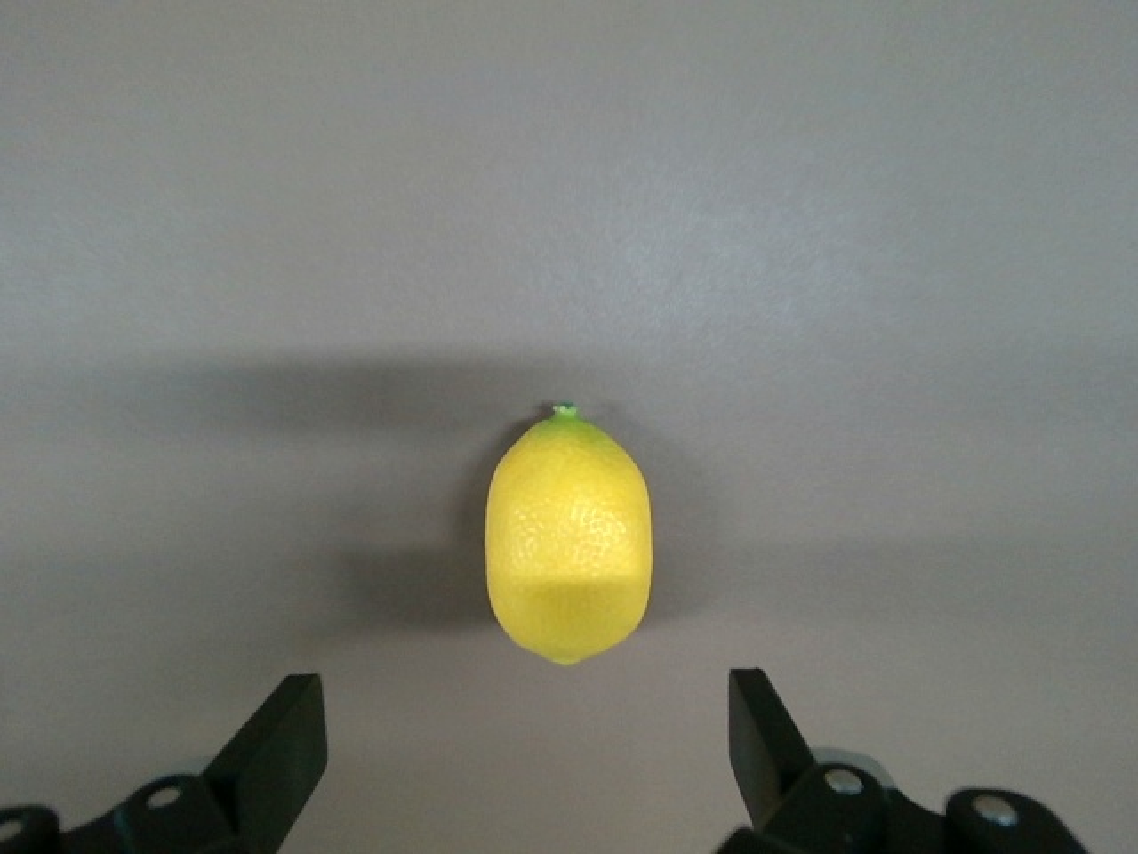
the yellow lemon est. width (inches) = 2.2
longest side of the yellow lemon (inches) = 3.7
